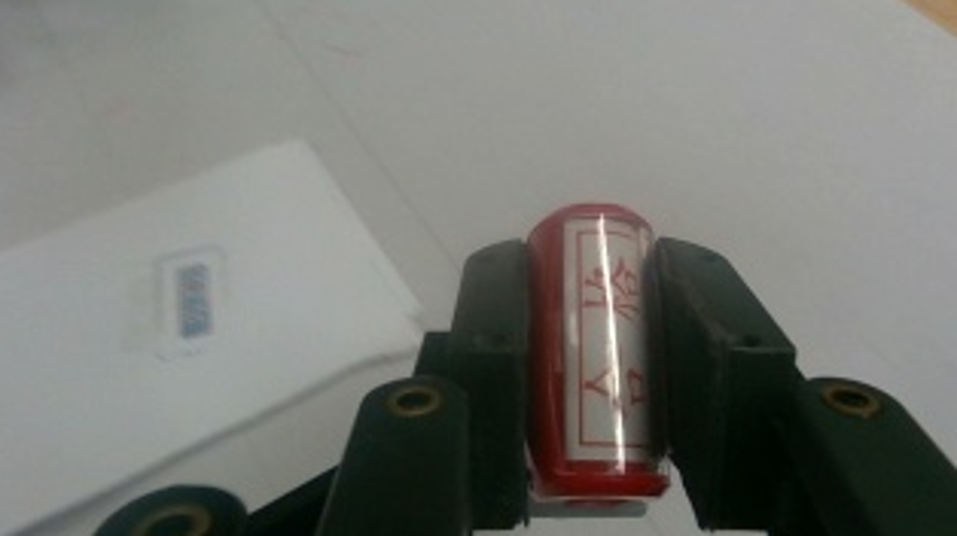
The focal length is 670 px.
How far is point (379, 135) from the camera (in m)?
0.286
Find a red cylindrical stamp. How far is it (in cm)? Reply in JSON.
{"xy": [592, 424], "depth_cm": 8.7}
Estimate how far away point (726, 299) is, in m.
0.084
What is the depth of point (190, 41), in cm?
31.2
